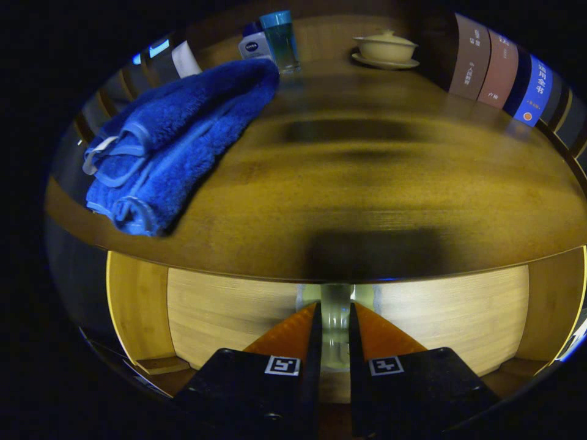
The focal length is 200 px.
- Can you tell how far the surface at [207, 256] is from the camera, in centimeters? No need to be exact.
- about 10 centimeters
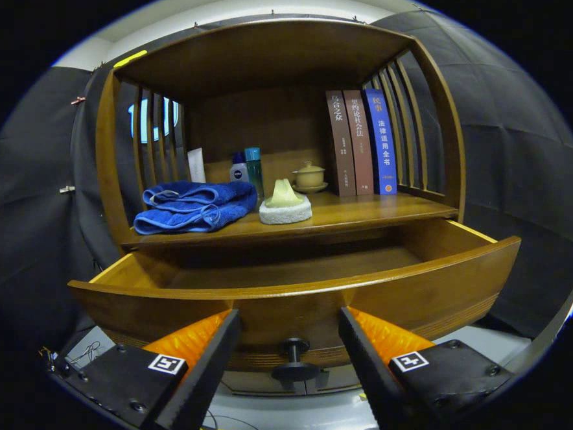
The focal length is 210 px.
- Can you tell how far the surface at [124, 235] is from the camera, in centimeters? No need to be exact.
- about 27 centimeters
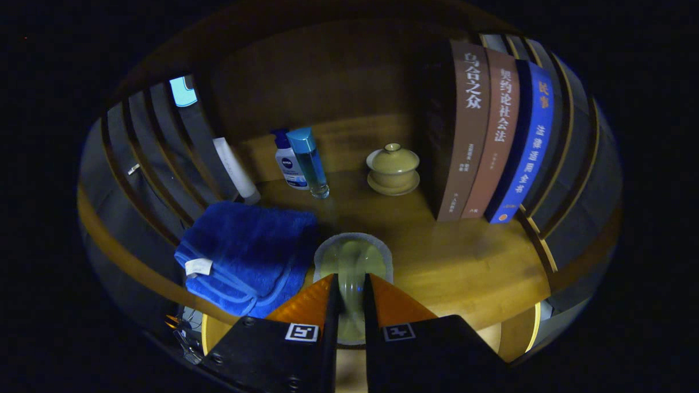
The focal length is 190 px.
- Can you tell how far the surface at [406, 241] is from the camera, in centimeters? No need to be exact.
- about 24 centimeters
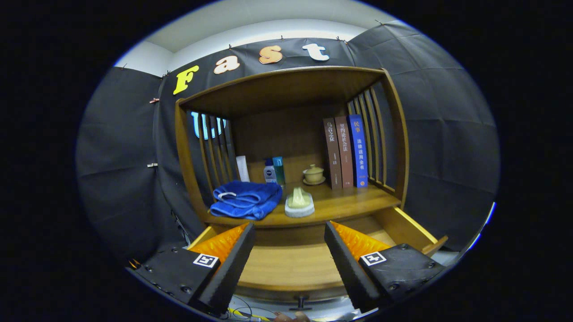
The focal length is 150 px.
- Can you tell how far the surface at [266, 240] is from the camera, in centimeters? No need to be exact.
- about 40 centimeters
